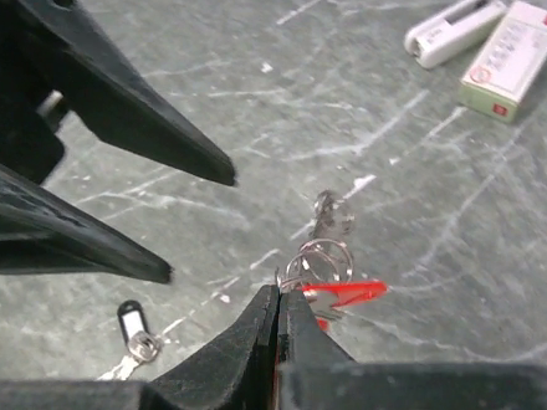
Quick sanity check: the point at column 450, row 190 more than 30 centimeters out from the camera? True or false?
true
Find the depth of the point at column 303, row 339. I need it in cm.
9.6 centimeters
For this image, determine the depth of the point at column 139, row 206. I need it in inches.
19.1 inches
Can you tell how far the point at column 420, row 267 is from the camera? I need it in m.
0.405 meters
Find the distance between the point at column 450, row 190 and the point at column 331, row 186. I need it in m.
0.108 meters
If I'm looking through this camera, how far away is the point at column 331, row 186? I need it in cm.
45.8 centimeters
